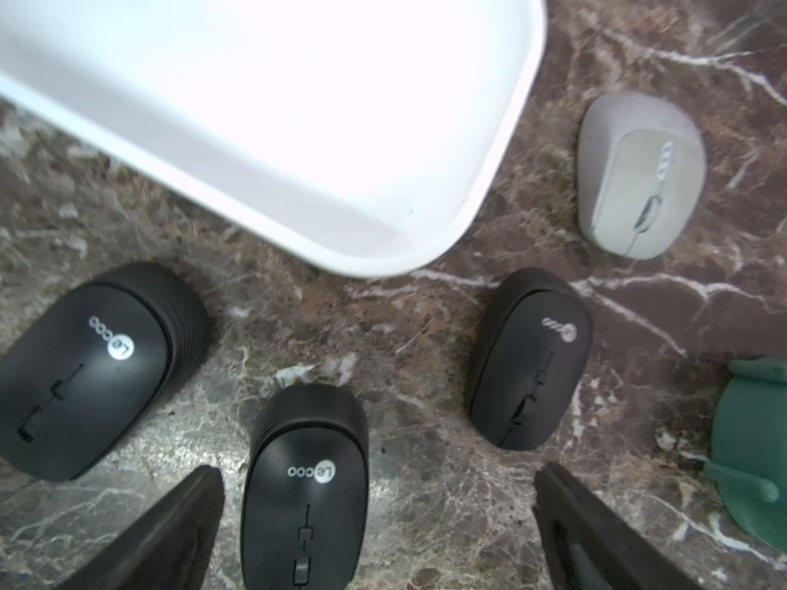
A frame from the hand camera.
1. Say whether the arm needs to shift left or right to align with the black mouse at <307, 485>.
left
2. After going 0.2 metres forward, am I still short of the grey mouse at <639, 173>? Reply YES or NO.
NO
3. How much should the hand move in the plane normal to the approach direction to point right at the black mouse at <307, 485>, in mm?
left 30, down 47
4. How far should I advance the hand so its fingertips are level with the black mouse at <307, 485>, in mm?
33
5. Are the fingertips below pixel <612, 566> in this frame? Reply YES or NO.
NO
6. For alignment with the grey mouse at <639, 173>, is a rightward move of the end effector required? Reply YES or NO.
YES
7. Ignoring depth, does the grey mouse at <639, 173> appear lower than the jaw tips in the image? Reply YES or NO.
NO
